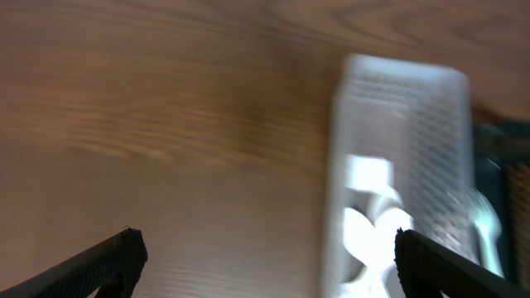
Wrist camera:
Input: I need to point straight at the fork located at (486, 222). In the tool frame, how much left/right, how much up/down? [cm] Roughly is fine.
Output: 28 to the right / 16 down
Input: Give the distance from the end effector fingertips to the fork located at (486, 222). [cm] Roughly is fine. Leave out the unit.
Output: 38
